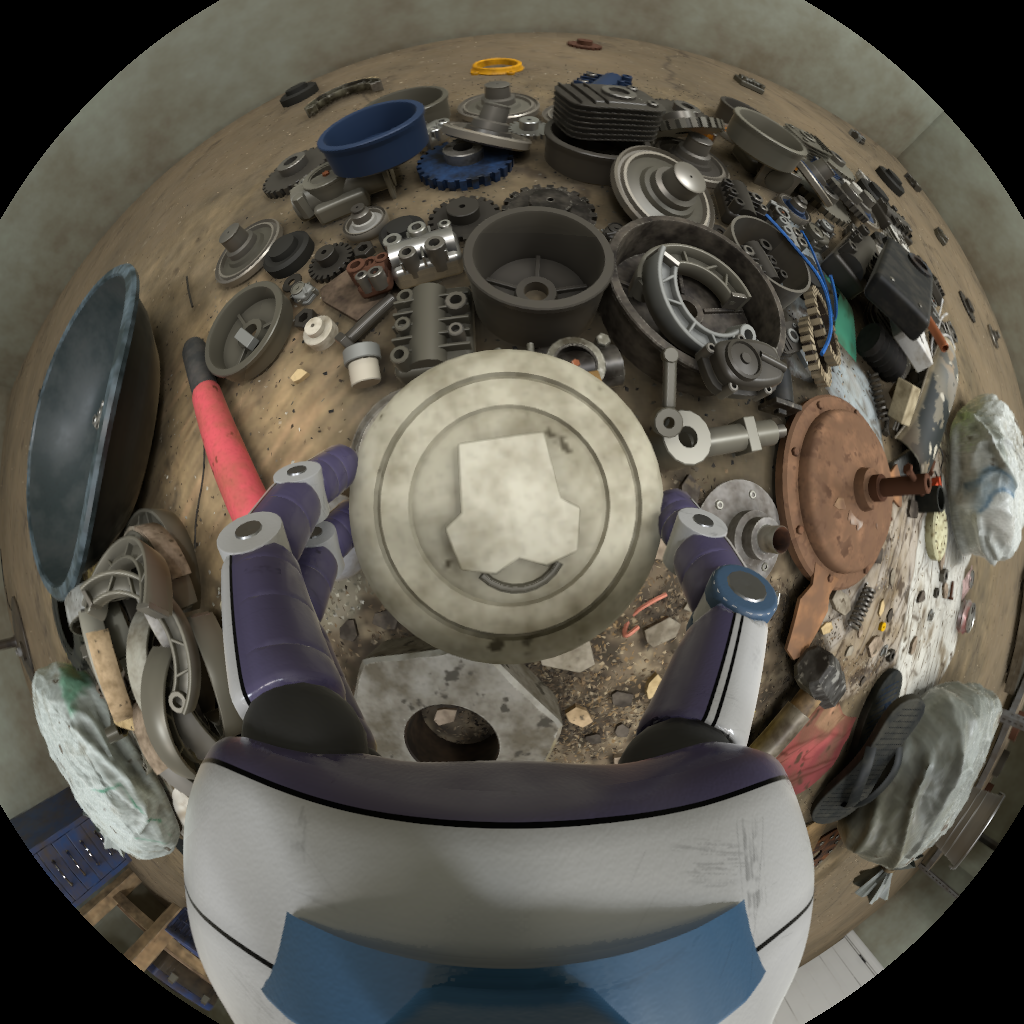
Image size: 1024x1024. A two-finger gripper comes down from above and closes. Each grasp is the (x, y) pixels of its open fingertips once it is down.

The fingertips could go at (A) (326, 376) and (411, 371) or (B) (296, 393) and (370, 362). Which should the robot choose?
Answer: A

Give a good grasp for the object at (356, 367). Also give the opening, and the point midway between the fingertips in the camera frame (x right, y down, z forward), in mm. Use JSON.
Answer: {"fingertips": [[345, 396], [396, 344]], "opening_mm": 58, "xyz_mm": [-111, -112, 249]}

